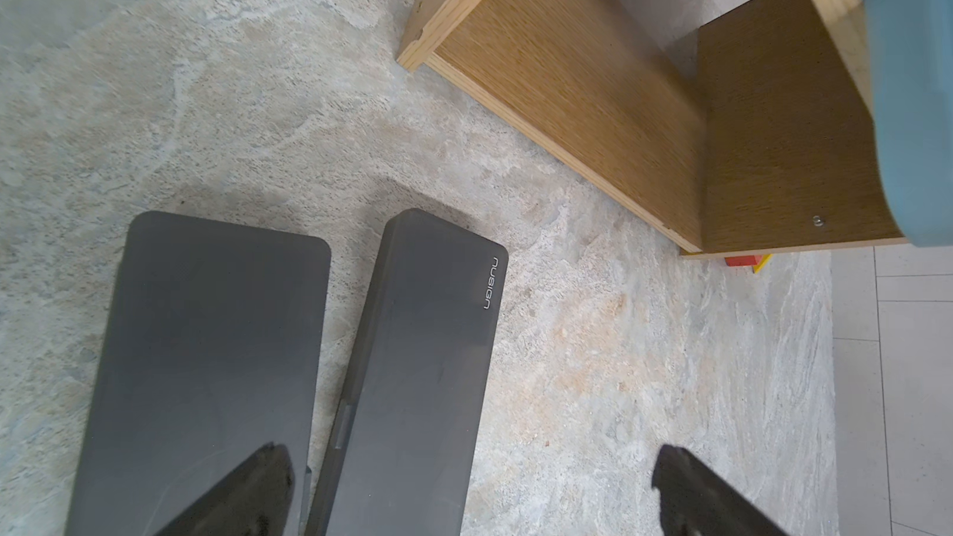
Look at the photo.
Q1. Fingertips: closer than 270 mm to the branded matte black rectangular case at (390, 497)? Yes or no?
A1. yes

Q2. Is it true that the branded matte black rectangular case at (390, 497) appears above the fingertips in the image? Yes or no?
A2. no

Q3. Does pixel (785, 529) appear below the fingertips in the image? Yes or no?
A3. yes

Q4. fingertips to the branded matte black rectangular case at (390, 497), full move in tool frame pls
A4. 38 mm left / 89 mm down / 45 mm forward

